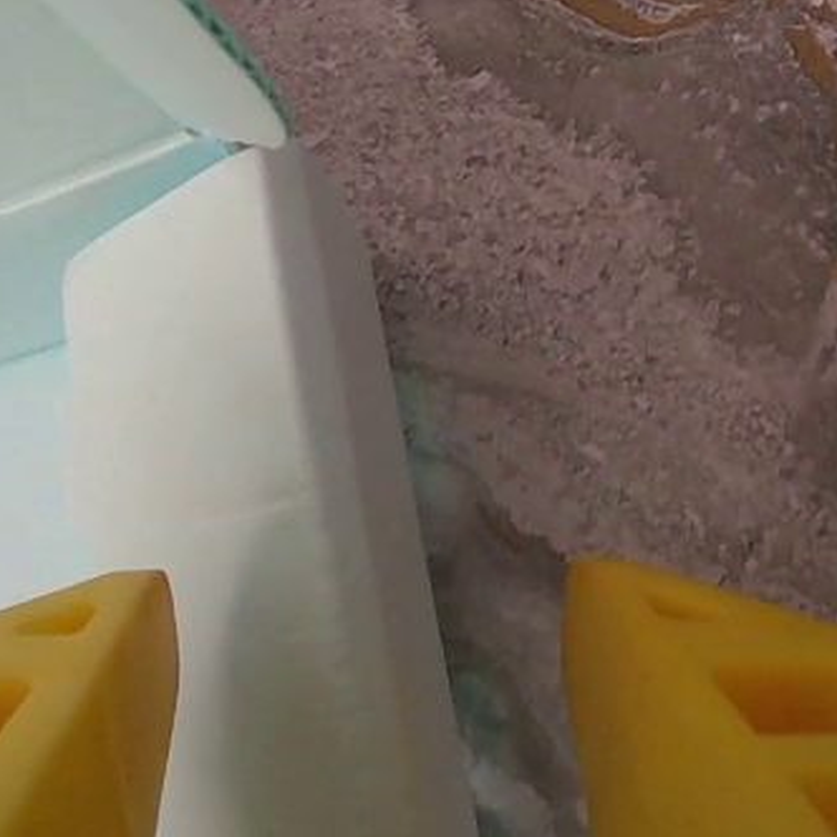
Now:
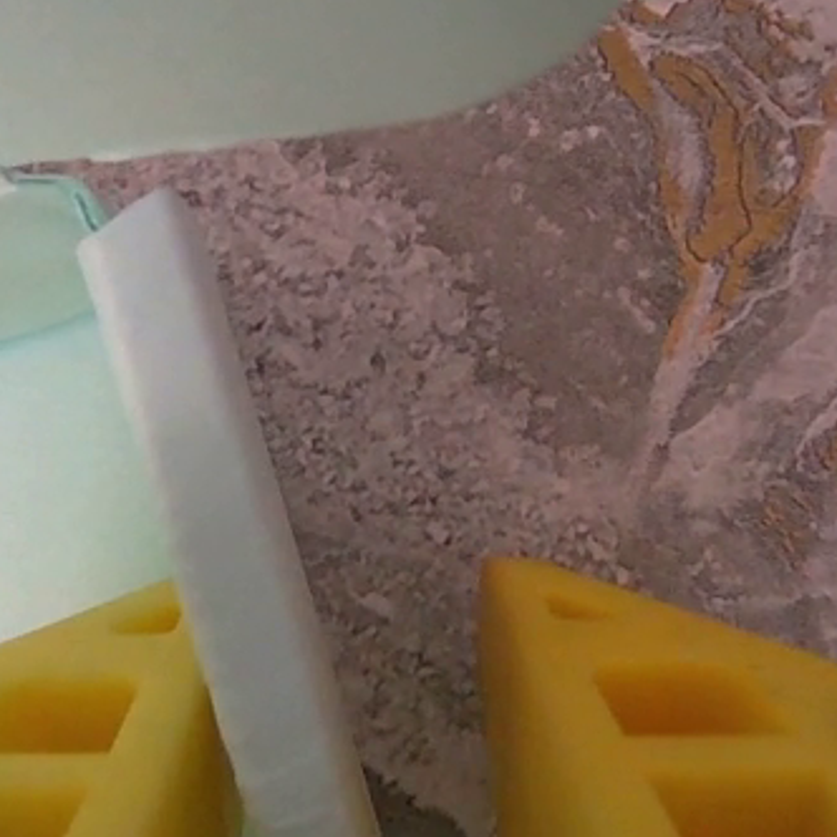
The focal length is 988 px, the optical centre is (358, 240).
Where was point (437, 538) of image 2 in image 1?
[641, 406]
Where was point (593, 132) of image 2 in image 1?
[783, 106]
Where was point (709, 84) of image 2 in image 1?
out of view
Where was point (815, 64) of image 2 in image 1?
out of view
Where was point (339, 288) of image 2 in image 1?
[579, 223]
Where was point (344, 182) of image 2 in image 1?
[588, 148]
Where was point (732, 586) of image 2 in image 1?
out of view
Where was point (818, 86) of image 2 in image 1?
out of view
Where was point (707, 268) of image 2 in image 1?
out of view
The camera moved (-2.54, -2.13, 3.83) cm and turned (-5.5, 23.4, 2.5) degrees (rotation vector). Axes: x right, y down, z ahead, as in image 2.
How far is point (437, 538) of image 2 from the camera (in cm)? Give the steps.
Same point in image 1: (641, 406)
Lens distortion: small
Corrected for the turn = (641, 406) rotated by (5.5, -23.4, -2.5) degrees = (233, 302)
Disparity in y = 302 - 538 = -236 px
Pixels from centre = 302 - 240 = 62 px
Depth = (focal length * move down - pixels from centre * move ahead) / disparity = (988 * (-2.13) - 62 * 3.83) / (-236) = (-2104.44 - 237.46) / (-236) = -2341.9 / (-236) = 9.9 cm
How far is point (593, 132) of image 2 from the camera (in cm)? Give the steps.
Same point in image 1: (783, 106)
Lens distortion: small
Corrected for the turn = (783, 106) rotated by (5.5, -23.4, -2.5) degrees = (351, 13)
Disparity in x = 351 - 593 = -242 px
Pixels from centre = 351 - 358 = -7 px
Depth = (focal length * move right - pixels from centre * move ahead) / disparity = (988 * (-2.54) - (-7) * 3.83) / (-242) = (-2509.52 - (-26.81)) / (-242) = -2482.71 / (-242) = 10.3 cm
